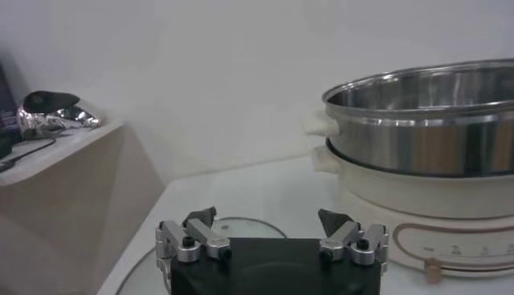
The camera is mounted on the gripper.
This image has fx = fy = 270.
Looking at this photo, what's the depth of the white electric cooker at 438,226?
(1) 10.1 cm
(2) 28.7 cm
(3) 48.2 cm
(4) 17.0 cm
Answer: (2)
